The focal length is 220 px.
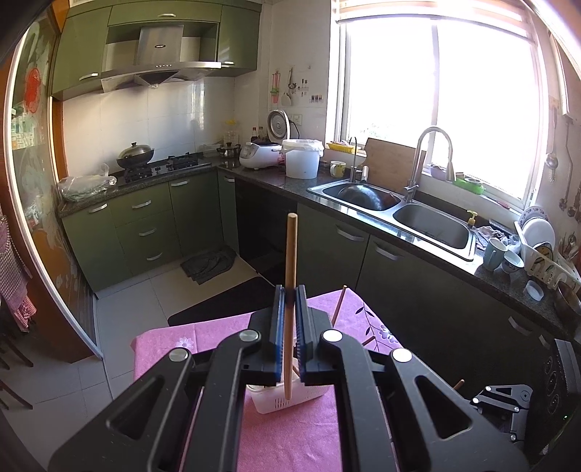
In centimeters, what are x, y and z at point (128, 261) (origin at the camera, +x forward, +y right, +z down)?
(137.8, -122.2, 18.0)

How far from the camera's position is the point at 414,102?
1.012m

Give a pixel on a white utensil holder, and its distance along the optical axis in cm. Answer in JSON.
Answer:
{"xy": [276, 403], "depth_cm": 27.7}

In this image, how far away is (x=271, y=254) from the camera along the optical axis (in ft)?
4.627

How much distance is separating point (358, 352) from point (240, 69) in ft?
7.026

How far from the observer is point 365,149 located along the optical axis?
4.121ft

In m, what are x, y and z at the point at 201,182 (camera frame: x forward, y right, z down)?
(1.573, -0.658, -0.418)

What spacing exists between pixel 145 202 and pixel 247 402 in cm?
146.6

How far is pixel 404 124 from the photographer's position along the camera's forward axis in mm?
1124

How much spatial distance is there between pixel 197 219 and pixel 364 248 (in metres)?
1.340

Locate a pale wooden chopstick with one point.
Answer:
(291, 251)

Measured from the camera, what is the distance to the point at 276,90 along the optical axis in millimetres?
1600

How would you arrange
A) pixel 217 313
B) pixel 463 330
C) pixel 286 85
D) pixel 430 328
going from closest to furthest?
pixel 463 330
pixel 430 328
pixel 217 313
pixel 286 85

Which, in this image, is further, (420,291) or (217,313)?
(217,313)

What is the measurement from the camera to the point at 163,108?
1.515 metres

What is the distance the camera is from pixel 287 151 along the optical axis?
47.44 inches

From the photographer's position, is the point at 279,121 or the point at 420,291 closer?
the point at 420,291

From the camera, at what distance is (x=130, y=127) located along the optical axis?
1.382 m

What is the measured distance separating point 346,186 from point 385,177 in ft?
0.887
